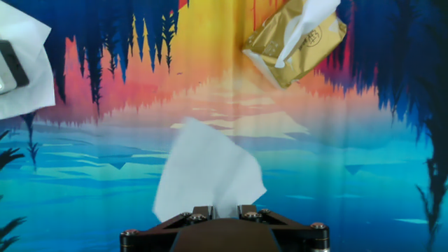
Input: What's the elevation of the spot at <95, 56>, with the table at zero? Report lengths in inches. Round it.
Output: It's 0 in up.
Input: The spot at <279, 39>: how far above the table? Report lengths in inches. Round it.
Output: Its height is 2 in.
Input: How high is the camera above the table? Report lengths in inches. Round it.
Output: It's 20 in up.
